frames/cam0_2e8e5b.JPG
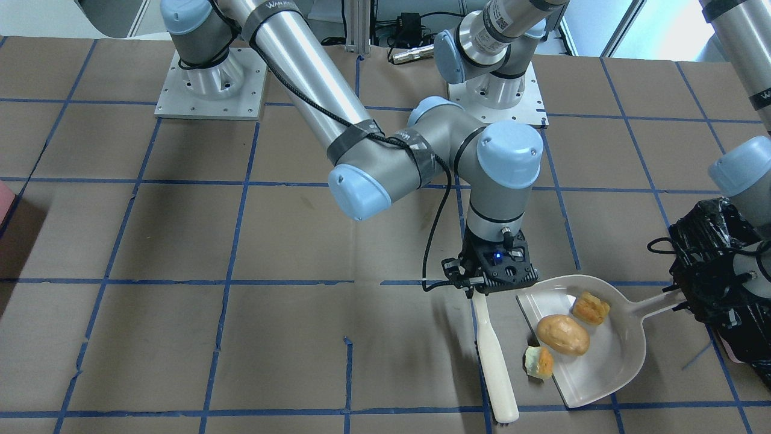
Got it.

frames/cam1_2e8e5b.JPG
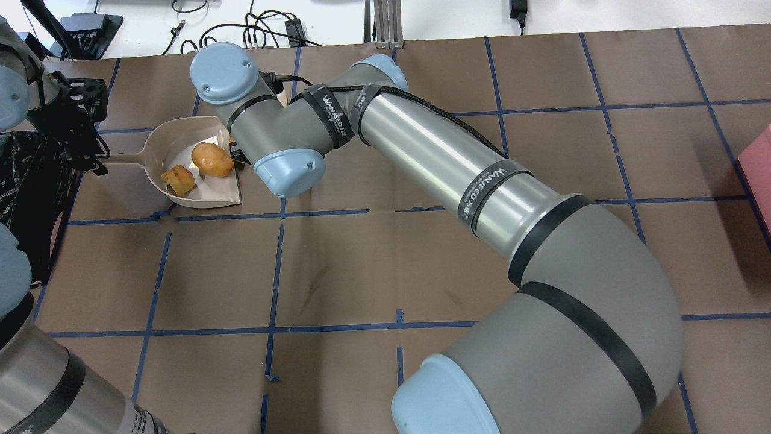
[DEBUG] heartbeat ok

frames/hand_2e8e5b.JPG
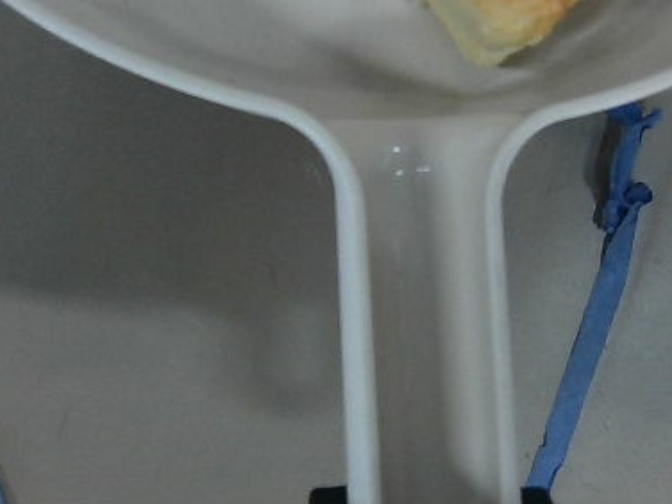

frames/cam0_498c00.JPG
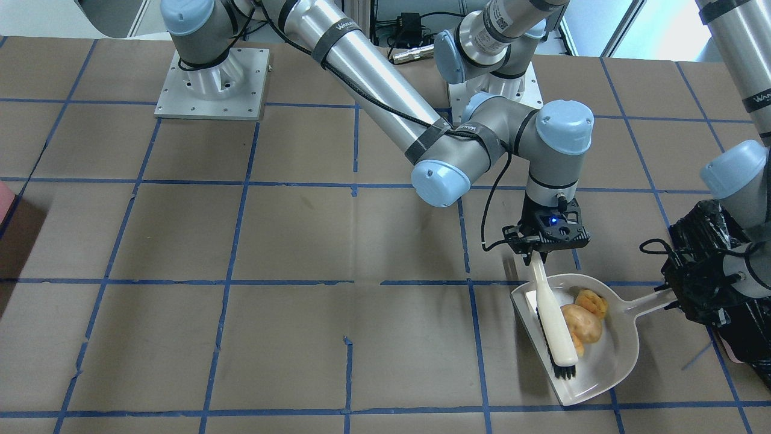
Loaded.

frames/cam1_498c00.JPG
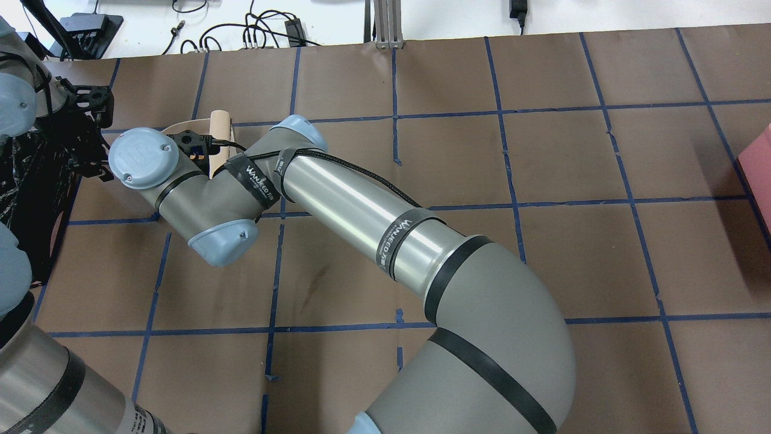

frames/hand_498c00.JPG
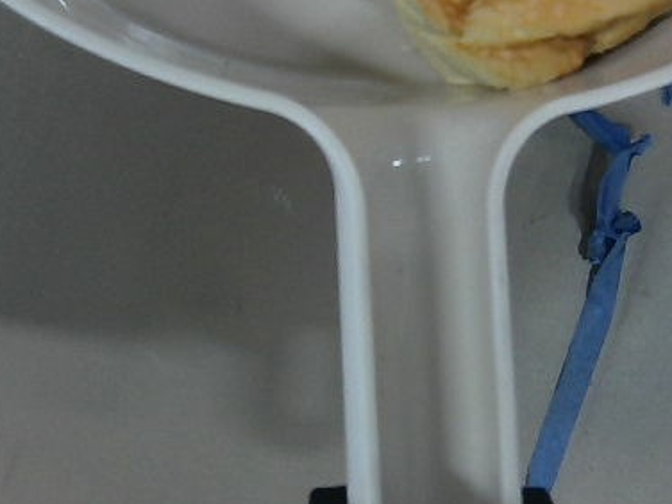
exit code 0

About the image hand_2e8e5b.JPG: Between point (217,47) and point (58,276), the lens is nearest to point (217,47).
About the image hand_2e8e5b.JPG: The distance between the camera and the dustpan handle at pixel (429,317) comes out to 146 mm.
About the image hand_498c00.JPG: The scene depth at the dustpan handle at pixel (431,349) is 146 mm.
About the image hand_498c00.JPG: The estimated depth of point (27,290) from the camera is 224 mm.
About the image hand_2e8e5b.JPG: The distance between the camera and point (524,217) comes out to 250 mm.
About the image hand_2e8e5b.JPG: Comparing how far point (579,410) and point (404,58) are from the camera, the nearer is point (404,58).
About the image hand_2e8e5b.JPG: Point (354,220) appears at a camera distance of 141 mm.
